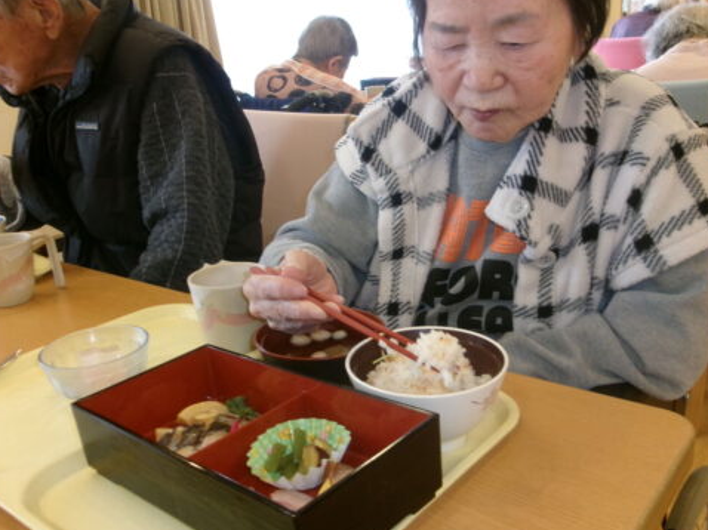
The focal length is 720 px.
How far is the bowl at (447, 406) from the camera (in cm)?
55.7
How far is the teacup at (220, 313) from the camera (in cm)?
76.7
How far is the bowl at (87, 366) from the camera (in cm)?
70.4
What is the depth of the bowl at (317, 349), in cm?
63.8
